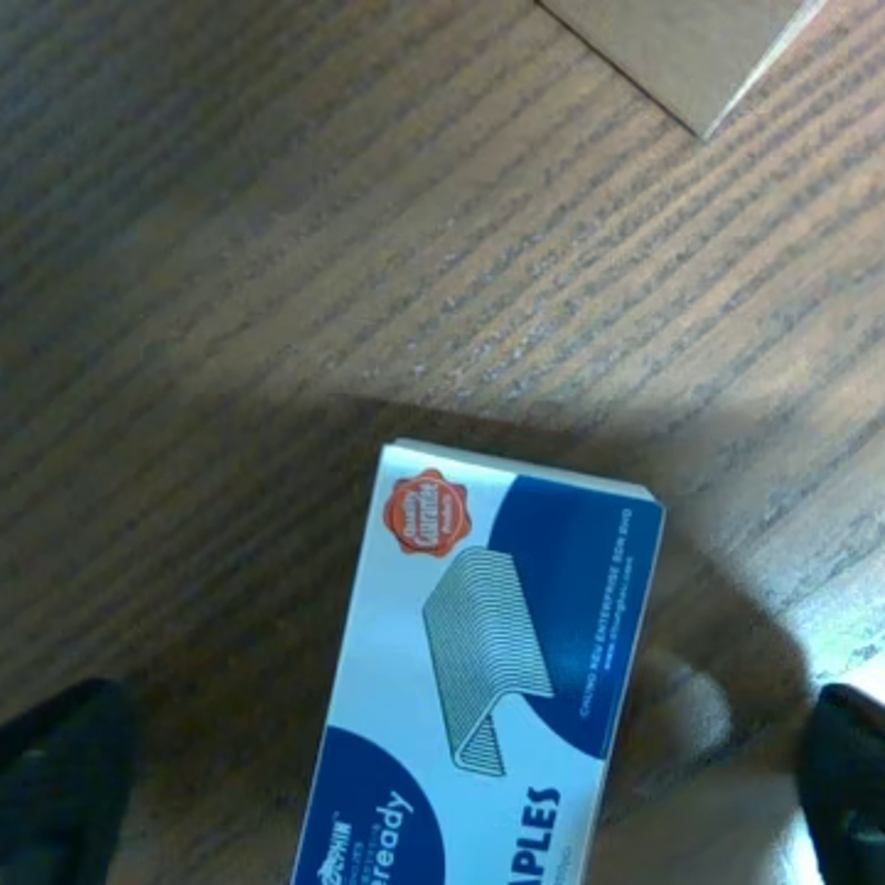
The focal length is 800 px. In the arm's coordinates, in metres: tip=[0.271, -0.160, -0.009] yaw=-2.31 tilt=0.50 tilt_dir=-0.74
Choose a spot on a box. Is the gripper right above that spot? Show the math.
Box: pixel (507, 564)
Going straight down, the gripper lands at: (453, 725)
Error right in the picture ≈ 0.005 m
Error up in the picture ≈ 0.021 m
Picture right, in the arm's axes = (cos(yaw), sin(yaw)) = (cos(-2.31), sin(-2.31)) = (-0.674, -0.739)
Picture up, in the arm's axes = (-sin(yaw), cos(yaw)) = (0.739, -0.674)
Move = error right · picture right + error up · picture up = 0.005 · (-0.674, -0.739) + 0.021 · (0.739, -0.674) = (0.012, -0.018) m
Target = tip + move = (0.271, -0.160) + (0.012, -0.018) = (0.283, -0.178) m
Length of the move = √(0.012² + (-0.018)²) = 0.022 m
Lined up (within 0.02 m)? 0.022 ≥ 0.02, so no
